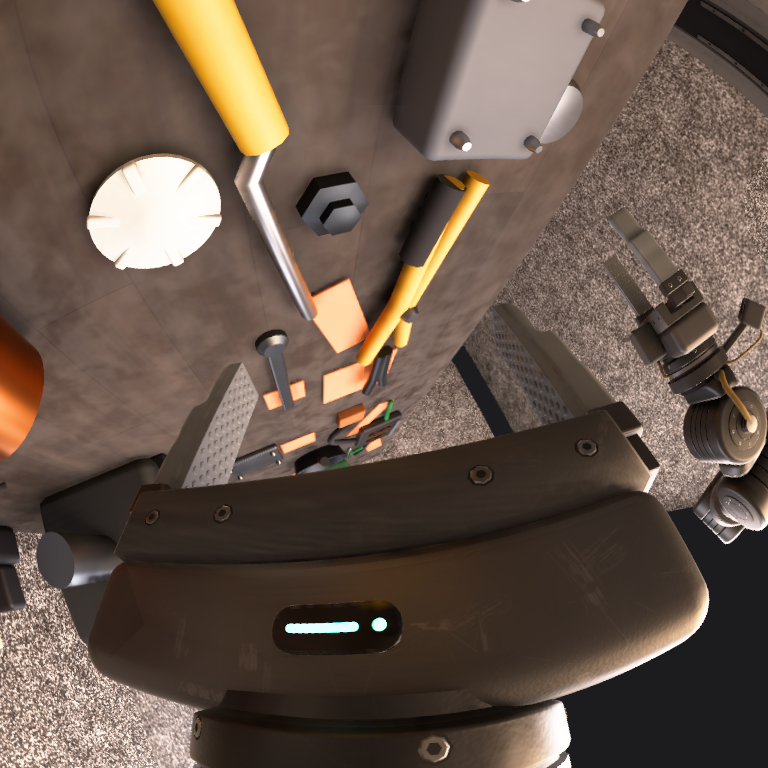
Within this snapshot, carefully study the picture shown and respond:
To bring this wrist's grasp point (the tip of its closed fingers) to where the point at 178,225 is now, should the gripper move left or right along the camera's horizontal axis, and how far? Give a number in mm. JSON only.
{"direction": "left", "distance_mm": 110}

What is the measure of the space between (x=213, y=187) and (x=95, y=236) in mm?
74

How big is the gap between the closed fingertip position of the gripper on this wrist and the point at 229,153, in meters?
0.14

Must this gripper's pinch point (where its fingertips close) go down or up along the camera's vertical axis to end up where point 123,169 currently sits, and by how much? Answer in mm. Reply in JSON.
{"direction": "up", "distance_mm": 90}

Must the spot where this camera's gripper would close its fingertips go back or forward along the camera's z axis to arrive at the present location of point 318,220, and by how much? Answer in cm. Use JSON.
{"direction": "forward", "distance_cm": 6.7}

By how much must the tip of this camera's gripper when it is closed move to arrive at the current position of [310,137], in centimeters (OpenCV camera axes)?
(-3.6, -13.2, 2.0)

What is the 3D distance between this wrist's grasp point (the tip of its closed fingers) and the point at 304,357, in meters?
0.29

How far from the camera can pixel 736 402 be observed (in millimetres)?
193

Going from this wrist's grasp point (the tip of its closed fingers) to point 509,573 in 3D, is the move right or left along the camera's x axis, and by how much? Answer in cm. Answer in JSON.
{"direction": "right", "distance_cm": 2.4}

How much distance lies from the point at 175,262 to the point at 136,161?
0.251 feet

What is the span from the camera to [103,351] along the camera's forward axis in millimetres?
234

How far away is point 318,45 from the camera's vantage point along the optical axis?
0.388ft

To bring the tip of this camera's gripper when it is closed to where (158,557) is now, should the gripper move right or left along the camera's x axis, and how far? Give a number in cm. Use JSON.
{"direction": "left", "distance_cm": 3.8}

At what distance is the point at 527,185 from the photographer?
0.30 meters

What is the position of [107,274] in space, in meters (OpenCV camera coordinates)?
(-0.183, -0.073, 0.178)

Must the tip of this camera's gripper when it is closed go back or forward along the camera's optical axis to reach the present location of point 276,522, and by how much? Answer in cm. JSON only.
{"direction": "back", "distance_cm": 9.2}

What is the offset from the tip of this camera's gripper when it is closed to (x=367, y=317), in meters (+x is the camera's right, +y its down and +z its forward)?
(-0.012, -0.065, 0.262)

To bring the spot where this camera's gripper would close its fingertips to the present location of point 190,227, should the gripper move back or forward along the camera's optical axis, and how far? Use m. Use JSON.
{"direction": "forward", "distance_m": 0.021}

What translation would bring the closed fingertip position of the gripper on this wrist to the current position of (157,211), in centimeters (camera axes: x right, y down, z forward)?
(-11.4, -7.8, -0.4)
